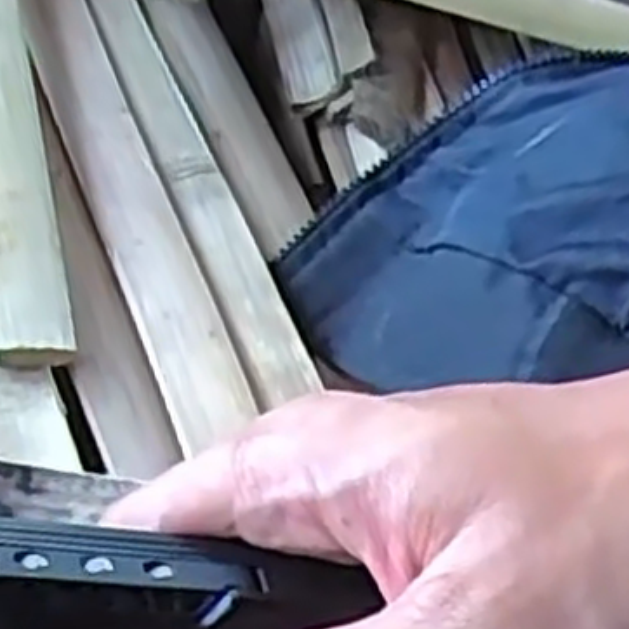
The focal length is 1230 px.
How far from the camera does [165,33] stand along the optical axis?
49.5 centimetres

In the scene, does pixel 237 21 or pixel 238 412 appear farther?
pixel 237 21

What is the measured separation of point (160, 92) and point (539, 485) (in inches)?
11.64

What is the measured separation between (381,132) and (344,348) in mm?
118

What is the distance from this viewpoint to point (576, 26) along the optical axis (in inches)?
19.11

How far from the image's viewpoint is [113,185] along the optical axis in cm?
42.6

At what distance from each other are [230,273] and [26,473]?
0.137m

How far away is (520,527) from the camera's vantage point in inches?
8.19

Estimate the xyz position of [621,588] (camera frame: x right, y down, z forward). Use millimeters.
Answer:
(52, 47, 205)

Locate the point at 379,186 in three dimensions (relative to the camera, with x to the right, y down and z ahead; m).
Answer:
(0.023, -0.045, 0.434)

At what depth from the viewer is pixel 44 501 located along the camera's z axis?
29.4 cm

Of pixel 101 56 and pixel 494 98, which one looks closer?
pixel 494 98

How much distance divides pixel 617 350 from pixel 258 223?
157 millimetres

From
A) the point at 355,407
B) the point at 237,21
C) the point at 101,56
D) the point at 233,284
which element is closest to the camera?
the point at 355,407

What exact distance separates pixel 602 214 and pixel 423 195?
0.294ft

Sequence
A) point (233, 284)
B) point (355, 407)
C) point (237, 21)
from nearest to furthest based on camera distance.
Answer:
point (355, 407) → point (233, 284) → point (237, 21)

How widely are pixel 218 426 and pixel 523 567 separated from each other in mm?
177

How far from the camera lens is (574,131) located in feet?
1.246

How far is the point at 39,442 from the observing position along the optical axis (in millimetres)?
344

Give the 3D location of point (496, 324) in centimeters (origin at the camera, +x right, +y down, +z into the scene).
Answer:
(5.2, 0.3, 35.2)

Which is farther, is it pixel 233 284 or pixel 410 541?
pixel 233 284

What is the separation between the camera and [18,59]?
43.7 centimetres

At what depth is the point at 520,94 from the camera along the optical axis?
41.3cm
